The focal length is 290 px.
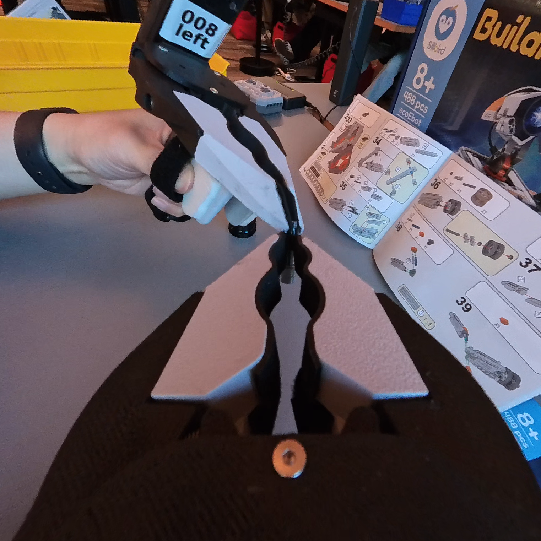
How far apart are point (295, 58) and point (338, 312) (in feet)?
12.234

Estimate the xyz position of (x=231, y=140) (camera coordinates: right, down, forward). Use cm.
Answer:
(-2.1, -7.2, 15.8)

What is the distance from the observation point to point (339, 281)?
9.8 cm

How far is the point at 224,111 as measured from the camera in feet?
0.640

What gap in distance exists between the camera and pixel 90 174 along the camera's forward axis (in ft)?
0.774

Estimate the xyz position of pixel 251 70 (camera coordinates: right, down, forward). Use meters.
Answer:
(-0.175, -1.988, 2.776)

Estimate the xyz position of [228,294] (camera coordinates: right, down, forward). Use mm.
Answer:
(-13, 8, 95)

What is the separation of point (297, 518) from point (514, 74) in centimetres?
28.6

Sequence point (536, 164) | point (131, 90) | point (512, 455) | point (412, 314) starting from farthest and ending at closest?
point (131, 90), point (412, 314), point (536, 164), point (512, 455)

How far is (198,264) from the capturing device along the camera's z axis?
0.288 meters

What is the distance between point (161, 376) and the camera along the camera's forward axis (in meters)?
0.072

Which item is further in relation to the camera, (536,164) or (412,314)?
(412,314)

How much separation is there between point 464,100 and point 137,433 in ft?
1.015

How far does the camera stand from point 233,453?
53 millimetres

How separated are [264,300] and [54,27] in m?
0.591

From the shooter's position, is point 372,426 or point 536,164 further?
point 536,164

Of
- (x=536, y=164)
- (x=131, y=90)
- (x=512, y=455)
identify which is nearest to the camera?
(x=512, y=455)

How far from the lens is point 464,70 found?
0.219 meters

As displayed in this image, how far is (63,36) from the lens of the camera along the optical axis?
446 mm

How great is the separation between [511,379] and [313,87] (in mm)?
731

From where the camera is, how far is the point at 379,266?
294 mm

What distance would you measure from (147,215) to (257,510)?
32.7 centimetres
